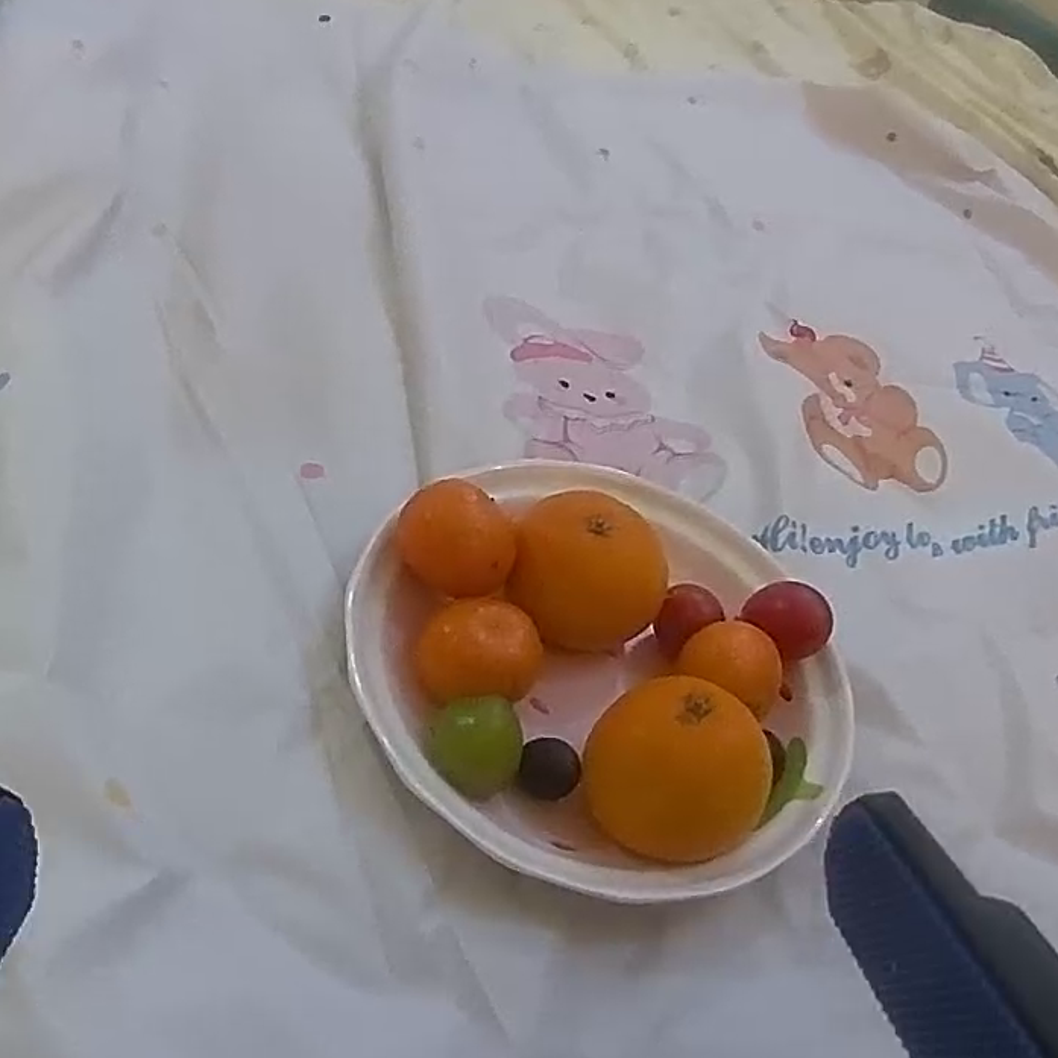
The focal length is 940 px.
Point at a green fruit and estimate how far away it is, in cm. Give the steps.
Pixel: (477, 735)
Endpoints: (469, 699), (483, 797)
Size in the image = √((483 − 469)² + (797 − 699)²) = 99 px
Actual size ≈ 3.2 cm
Depth = focal length × actual size ÷ size in the image = 940 × 3.2 ÷ 99 = 30.4 cm
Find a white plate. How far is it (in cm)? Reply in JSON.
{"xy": [536, 838], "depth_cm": 28.9}
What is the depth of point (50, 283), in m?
0.396
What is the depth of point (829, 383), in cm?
51.2
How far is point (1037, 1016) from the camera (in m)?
0.060
